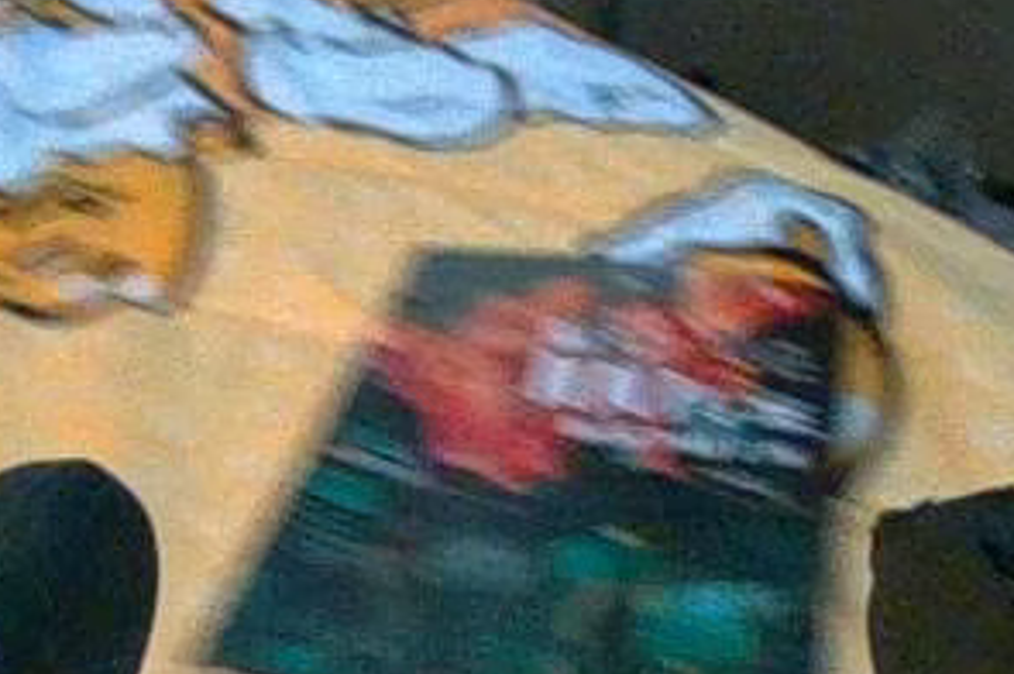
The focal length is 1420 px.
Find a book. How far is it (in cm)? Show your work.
Position in the image: (544, 551)
Opposite edges: (320, 445), (821, 553)
Size in pixels = √((821 - 320)² + (553 - 445)²) = 513 px
Actual size ≈ 12.8 cm
Distance from the camera = focal length · actual size / size in pixels = 1420 · 12.8 / 513 = 35.4 cm
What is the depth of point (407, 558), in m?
0.333
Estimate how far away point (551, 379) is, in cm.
39.2
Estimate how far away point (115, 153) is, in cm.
52.8
